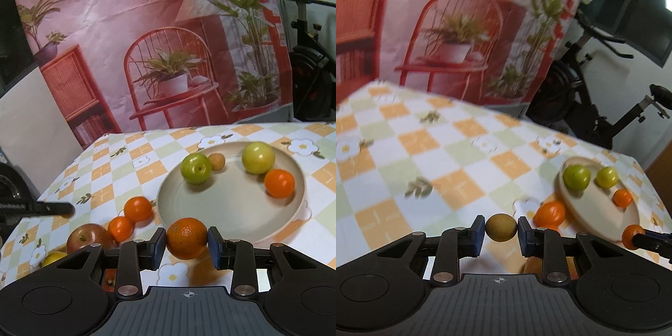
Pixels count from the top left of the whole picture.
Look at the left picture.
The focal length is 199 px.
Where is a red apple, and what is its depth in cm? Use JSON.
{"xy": [86, 237], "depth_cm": 21.4}
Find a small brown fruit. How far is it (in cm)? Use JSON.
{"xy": [217, 161], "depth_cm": 29.7}
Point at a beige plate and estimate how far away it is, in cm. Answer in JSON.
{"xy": [231, 210], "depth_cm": 24.5}
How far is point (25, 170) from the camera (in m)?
1.041
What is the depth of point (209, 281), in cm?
18.8
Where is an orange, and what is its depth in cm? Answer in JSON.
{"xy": [187, 238], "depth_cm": 13.8}
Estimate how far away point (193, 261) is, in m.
0.213
